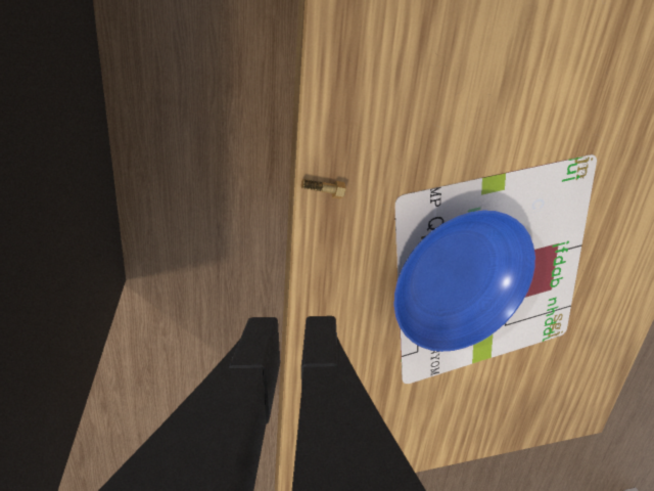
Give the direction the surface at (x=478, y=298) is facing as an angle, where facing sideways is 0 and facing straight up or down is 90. About 65°
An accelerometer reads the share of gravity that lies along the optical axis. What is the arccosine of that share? About 29°
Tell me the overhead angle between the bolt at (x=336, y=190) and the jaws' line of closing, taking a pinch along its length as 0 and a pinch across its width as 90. About 16°
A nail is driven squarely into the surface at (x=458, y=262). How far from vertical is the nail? About 0°
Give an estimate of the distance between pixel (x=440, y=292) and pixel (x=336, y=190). About 20.4 cm
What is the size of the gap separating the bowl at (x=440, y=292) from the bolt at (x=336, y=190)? About 9.6 cm
